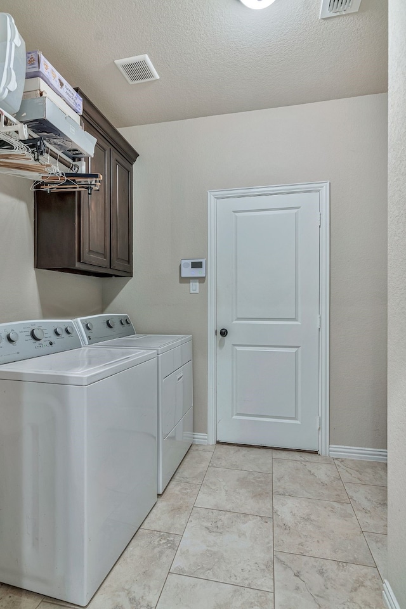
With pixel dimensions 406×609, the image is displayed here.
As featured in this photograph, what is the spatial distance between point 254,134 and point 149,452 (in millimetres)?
2385

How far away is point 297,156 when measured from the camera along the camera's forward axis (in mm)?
2340

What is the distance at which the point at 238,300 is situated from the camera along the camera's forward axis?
8.04ft

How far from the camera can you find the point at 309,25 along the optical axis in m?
1.66

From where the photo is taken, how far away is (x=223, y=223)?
8.09ft

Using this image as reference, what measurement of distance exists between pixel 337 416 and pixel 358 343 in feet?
1.86

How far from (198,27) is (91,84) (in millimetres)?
821

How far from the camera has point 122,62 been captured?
1.86 m

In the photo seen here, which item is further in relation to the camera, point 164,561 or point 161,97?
point 161,97

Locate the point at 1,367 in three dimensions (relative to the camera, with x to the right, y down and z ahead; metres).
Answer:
(-0.78, 0.25, 1.18)

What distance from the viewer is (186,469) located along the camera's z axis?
81.7 inches

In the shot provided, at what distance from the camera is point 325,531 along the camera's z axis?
4.95 feet

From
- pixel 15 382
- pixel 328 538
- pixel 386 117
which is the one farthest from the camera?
pixel 386 117

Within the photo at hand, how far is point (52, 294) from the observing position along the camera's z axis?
2.09 metres

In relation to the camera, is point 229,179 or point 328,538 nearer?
point 328,538

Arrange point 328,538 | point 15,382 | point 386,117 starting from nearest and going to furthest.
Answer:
1. point 15,382
2. point 328,538
3. point 386,117

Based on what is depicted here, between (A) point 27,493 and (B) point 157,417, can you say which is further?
(B) point 157,417

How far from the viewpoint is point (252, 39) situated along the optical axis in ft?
5.70

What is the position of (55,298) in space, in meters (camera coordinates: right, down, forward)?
(-1.03, -0.04, 2.12)

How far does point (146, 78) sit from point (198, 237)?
1.12 metres

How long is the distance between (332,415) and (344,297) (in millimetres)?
896

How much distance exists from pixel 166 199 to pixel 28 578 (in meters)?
2.43

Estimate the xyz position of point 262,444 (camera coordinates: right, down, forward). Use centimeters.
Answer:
(47, 111, 240)
